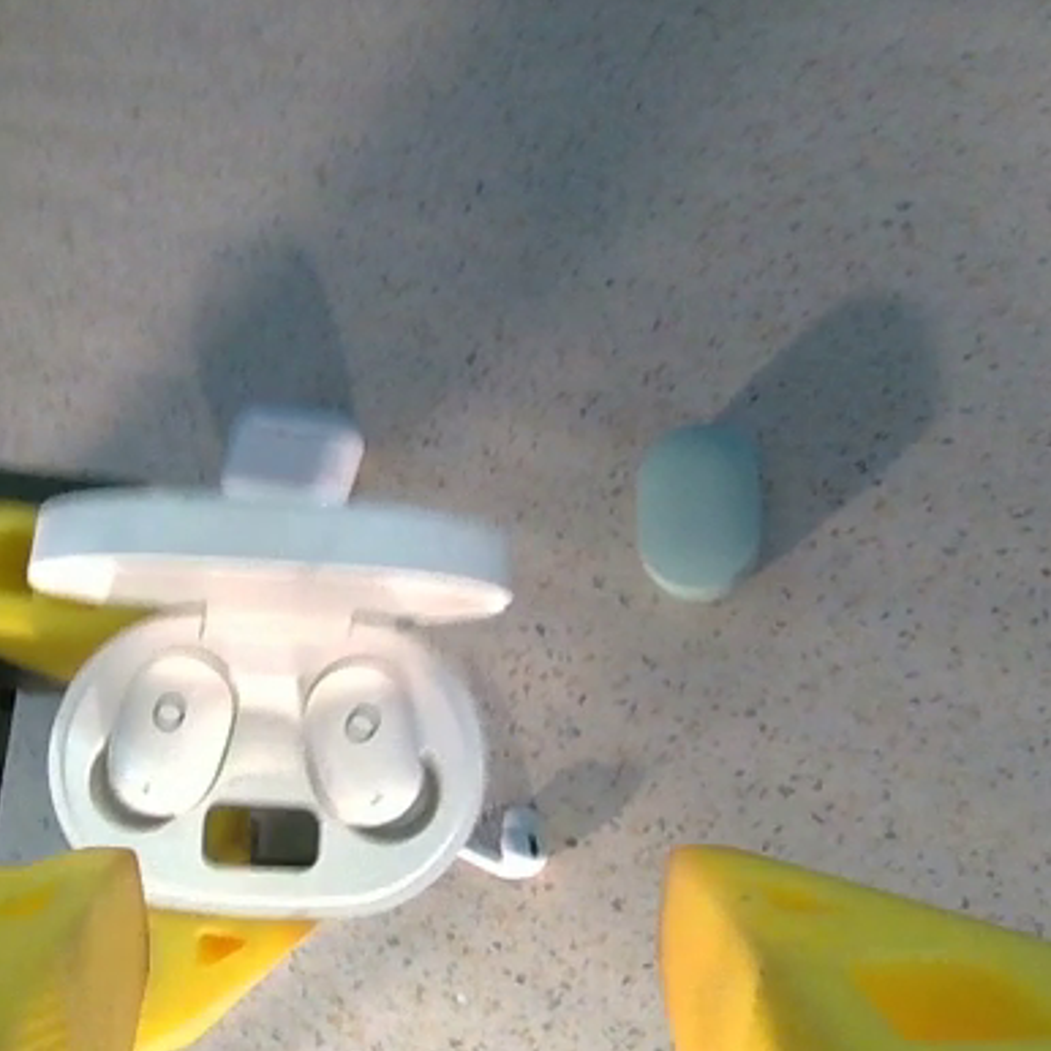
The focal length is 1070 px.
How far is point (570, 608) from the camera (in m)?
0.385
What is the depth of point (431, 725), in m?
0.144
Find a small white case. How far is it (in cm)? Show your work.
Position in the image: (292, 450)
Opposite edges: (226, 448), (361, 460)
Size in the image = sqrt((361 - 226)**2 + (460 - 448)**2) = 136 px
Physical size ~ 5.7 cm
Depth = focal length * physical size / size in the image = 1070 * 5.7 / 136 = 44.8 cm
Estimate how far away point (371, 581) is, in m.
0.124
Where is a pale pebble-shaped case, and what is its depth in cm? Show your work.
Position in the image: (701, 515)
Opposite edges: (701, 426), (701, 600)
Size in the image = 600 - 426 = 174 px
Physical size ~ 6.0 cm
Depth = focal length * physical size / size in the image = 1070 * 6.0 / 174 = 36.9 cm
